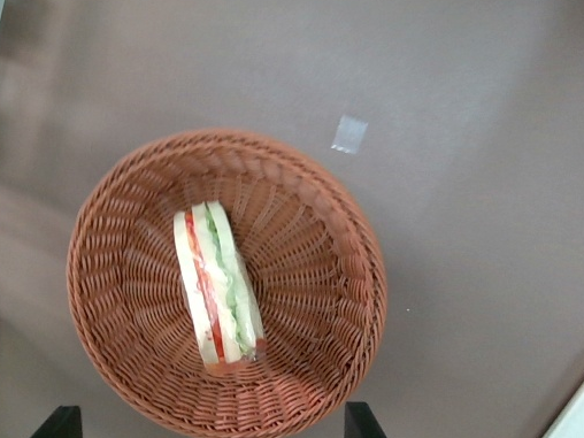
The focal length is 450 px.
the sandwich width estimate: 53 mm.
